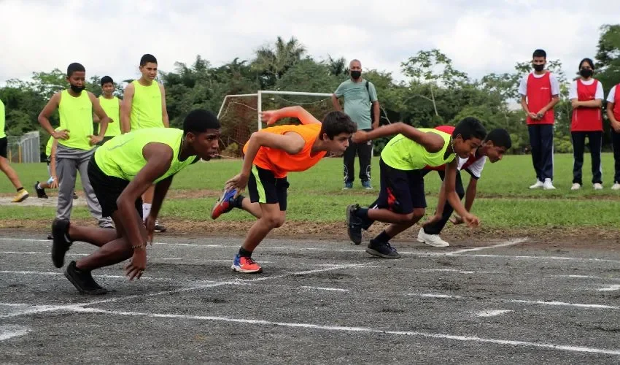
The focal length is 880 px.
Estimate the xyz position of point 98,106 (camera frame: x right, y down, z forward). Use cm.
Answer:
(-278, -100, 1156)

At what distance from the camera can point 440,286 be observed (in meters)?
6.95

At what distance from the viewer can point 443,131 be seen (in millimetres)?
8945

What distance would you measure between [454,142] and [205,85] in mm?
53560

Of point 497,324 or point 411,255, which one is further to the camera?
point 411,255

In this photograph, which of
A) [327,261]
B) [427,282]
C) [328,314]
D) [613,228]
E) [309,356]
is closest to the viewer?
[309,356]

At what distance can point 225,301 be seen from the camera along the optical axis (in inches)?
249

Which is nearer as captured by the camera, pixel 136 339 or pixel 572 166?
pixel 136 339

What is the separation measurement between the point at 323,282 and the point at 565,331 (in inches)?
95.0

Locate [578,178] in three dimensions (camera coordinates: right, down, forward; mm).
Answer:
(4593, -69, 15039)

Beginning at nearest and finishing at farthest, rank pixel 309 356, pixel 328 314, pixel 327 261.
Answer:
pixel 309 356 < pixel 328 314 < pixel 327 261

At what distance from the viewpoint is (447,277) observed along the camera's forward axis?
7.43 metres

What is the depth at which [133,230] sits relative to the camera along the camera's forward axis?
20.8ft

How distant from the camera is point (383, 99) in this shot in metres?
60.9

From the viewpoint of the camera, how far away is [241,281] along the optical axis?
7.31 m

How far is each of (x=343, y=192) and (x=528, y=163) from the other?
42.7 feet

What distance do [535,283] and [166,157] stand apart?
123 inches

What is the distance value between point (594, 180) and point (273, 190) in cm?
866

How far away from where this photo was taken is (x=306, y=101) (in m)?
38.6

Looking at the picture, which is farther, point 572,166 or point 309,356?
point 572,166

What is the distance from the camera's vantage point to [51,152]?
1830 centimetres

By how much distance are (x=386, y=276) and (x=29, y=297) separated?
2.91 m

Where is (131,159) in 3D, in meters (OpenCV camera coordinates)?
(-1.36, -0.18, 6.70)
